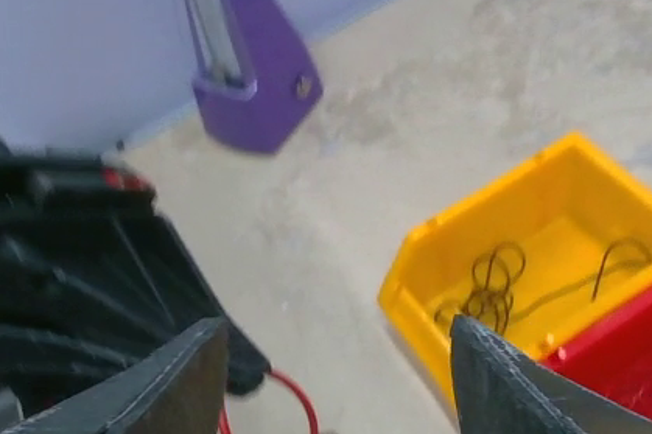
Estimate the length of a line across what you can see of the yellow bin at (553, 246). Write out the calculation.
True span ≈ 18.3 cm
Edge pixels: (406, 342), (640, 184)
Span in the image = √((640 − 406)² + (342 − 184)²) = 282 px
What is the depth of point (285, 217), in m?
0.552
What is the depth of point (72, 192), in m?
0.207
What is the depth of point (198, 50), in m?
0.567
